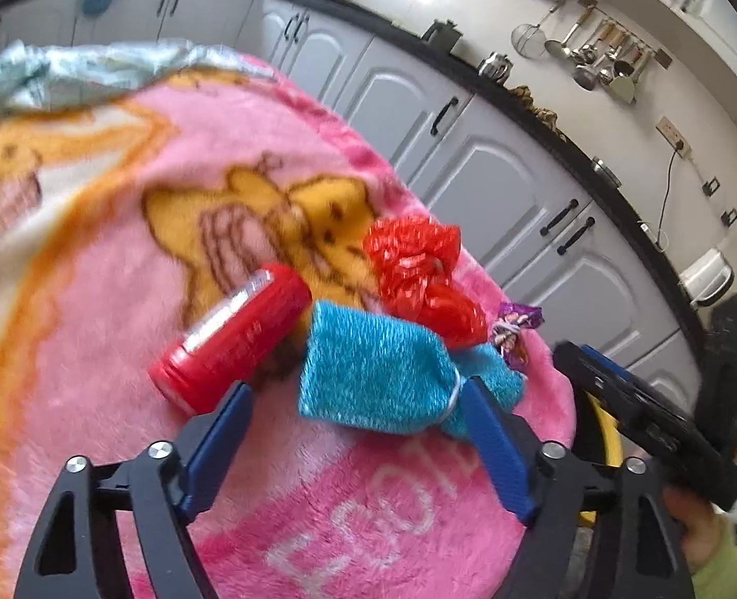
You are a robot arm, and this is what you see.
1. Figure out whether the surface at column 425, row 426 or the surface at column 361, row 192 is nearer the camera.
The surface at column 425, row 426, I think.
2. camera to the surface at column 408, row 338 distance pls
Around 0.171 m.
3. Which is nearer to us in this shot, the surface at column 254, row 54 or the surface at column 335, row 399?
That would be the surface at column 335, row 399.
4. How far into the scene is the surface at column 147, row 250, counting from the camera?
The camera is 0.158 m from the surface at column 147, row 250.
